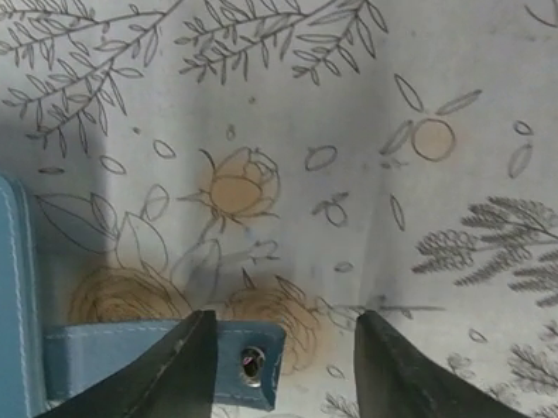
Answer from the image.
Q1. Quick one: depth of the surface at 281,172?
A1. About 147 millimetres

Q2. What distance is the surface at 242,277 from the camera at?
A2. About 158 millimetres

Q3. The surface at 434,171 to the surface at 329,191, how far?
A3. About 24 millimetres

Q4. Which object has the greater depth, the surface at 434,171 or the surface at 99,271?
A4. The surface at 99,271

